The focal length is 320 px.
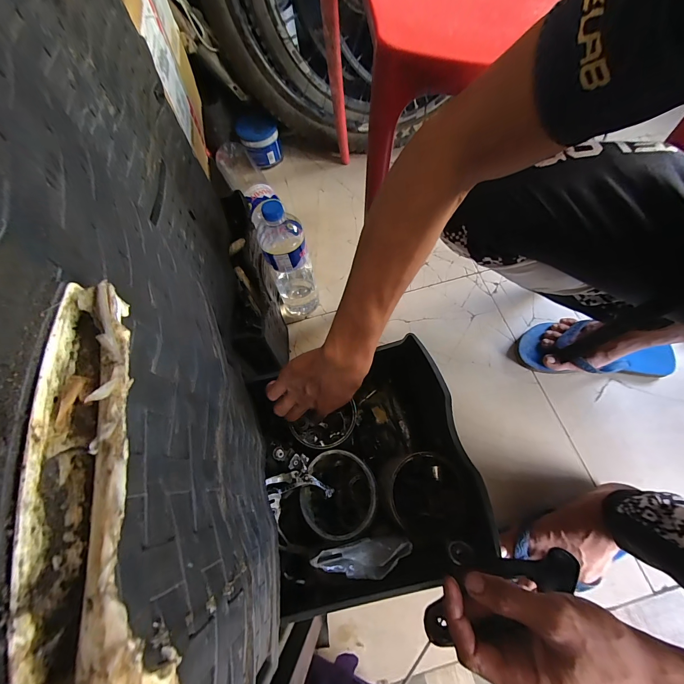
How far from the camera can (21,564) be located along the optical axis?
0.062 meters

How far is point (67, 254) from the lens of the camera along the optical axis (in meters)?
0.098

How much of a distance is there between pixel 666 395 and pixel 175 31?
1.089 metres

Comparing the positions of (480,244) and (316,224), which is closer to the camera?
(480,244)

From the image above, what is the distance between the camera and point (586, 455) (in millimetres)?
548

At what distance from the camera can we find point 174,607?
4.26 inches

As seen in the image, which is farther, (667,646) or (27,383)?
(667,646)

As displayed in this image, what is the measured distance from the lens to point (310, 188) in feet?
2.775

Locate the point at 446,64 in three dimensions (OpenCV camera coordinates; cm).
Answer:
(9.5, -25.3, 29.2)

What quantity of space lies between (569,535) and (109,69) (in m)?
0.729

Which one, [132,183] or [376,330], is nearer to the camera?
[132,183]

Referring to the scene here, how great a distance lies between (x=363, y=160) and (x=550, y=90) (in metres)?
0.749

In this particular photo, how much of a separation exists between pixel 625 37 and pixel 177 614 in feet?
1.129

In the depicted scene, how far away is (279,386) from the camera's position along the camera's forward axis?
39.9 cm

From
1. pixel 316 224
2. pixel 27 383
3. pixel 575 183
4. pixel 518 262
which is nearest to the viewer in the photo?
pixel 27 383

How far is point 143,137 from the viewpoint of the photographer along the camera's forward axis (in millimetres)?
275

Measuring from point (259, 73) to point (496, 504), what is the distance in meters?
1.001

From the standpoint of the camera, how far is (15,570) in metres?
0.062

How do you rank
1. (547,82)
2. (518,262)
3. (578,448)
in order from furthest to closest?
(578,448) > (518,262) > (547,82)

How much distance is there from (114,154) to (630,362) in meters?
0.797

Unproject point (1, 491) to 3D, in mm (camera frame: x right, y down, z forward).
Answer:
(-71, 31, 67)

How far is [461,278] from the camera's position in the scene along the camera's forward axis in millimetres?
708

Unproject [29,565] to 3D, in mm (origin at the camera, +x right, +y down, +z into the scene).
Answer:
(-62, 44, 63)
